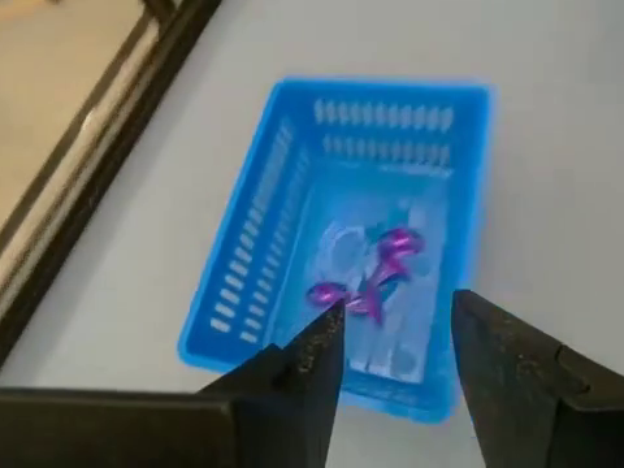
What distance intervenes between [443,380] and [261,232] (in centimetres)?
11.3

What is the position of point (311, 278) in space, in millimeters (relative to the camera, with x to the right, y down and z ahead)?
(0, 25, 232)

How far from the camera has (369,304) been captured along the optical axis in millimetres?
214

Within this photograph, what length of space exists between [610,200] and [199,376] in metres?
0.236

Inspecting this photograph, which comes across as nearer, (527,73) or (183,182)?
(527,73)

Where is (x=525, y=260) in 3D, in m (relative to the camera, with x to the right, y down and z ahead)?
(0.109, 0.014, 0.205)

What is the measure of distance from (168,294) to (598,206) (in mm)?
244

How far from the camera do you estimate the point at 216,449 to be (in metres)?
0.037

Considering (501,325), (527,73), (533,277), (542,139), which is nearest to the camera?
(501,325)

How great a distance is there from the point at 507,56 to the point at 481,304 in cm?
23.1

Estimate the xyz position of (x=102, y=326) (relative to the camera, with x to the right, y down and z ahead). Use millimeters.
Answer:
(-124, 55, 259)

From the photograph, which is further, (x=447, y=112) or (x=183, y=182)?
(x=183, y=182)

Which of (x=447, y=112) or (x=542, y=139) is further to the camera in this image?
(x=542, y=139)

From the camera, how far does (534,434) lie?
0.062 meters

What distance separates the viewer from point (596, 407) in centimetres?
5.0

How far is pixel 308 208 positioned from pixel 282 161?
0.035m

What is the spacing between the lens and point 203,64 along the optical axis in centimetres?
33.6

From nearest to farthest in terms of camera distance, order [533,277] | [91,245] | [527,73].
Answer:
[533,277] → [527,73] → [91,245]

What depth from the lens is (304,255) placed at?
23.9 cm

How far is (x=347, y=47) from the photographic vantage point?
0.991 ft

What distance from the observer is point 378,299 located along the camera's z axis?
0.706 ft

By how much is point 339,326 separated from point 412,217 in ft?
0.514

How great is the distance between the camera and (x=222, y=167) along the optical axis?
0.941 ft
